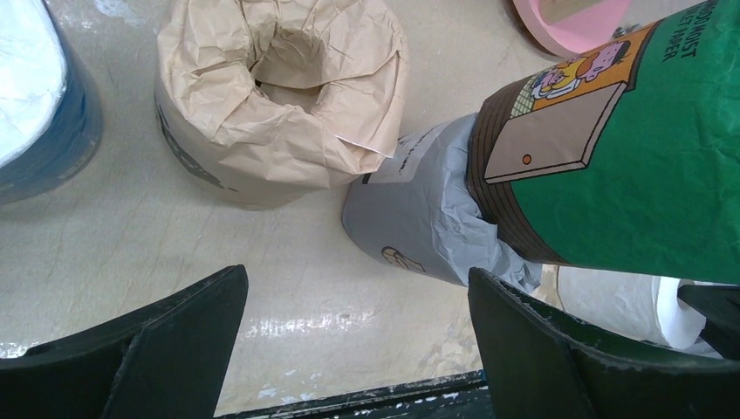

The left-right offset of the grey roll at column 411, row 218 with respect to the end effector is 2.8 cm right.
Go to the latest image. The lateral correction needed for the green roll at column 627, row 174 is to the right.
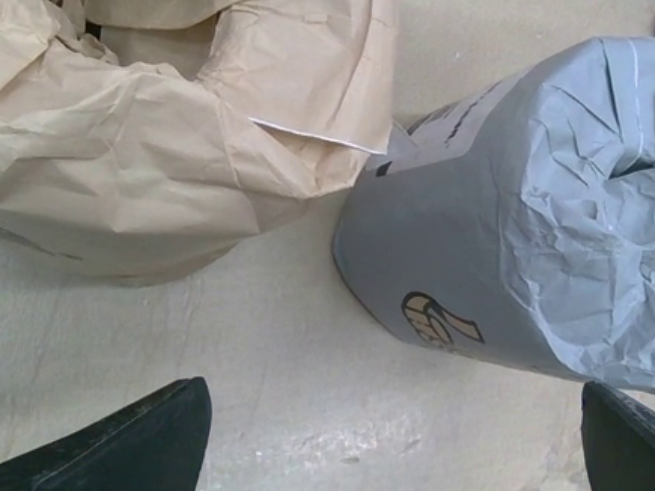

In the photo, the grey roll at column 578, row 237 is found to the right of the gripper.
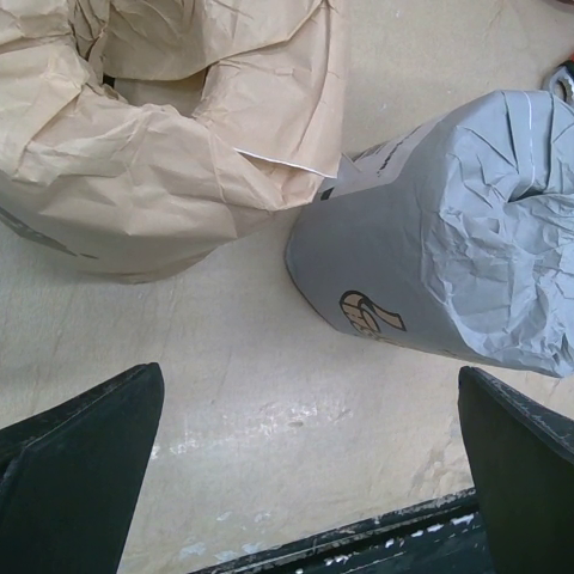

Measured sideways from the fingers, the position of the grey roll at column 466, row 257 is 5.2 cm right.
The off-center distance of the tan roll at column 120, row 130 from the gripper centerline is 3.9 cm left.
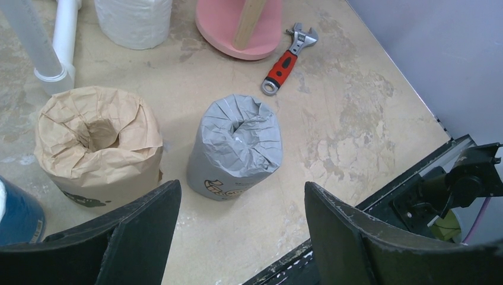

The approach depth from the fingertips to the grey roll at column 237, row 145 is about 10.1 cm.
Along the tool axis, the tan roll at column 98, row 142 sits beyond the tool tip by 10.0 cm.
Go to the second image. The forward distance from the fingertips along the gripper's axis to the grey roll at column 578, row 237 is 4.2 cm.
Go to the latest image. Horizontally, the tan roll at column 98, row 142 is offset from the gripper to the left.
